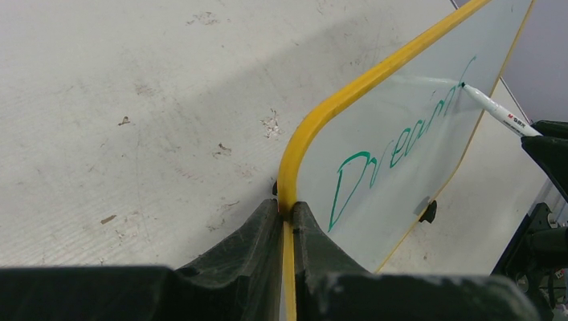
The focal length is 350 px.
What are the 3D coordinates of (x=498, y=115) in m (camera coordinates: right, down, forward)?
(0.167, -0.035, 0.263)

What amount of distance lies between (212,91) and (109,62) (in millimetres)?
100

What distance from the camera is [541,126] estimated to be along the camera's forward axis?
0.257 m

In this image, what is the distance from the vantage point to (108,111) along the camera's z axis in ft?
1.066

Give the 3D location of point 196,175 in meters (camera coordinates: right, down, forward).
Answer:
(-0.085, 0.015, 0.344)

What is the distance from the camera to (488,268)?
49.4 centimetres

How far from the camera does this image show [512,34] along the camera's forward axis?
0.305m

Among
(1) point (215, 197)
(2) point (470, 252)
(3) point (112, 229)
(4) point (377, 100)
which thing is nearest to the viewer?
(4) point (377, 100)

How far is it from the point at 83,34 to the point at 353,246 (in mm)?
313

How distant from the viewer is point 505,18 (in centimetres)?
26.0

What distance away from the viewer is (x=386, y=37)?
0.548 metres

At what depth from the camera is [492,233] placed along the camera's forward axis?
1.707 ft

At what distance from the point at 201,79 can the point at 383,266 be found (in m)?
0.295

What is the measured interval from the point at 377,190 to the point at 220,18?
298mm

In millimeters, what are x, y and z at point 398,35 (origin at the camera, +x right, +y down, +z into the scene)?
(188, -205, 565)

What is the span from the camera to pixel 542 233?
52.8 centimetres

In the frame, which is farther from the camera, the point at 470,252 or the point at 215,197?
the point at 470,252

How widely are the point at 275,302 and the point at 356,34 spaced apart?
470mm

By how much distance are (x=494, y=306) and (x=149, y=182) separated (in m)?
0.325

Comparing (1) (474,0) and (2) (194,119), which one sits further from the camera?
(2) (194,119)

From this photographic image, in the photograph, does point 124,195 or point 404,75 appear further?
point 124,195

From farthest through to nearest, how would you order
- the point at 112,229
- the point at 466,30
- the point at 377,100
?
the point at 112,229 → the point at 466,30 → the point at 377,100

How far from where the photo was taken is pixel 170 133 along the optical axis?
34.5 cm
